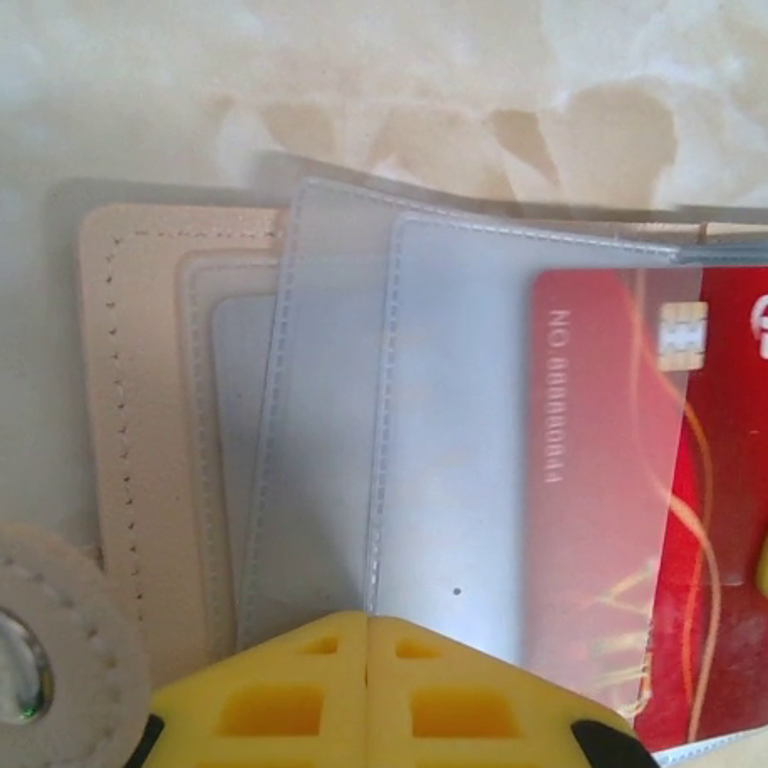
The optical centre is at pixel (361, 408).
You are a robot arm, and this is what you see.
How far and in which direction is the gold chip from the gripper's fingertips? Give it as x, y, z in cm using camera axes x right, y up, z backward.
Answer: [5.0, 4.5, -1.2]
How far and in which direction is the red credit card from the gripper's fingertips? Give it as x, y, z in cm using camera axes x right, y up, z backward.
Answer: [6.7, 2.7, -2.0]
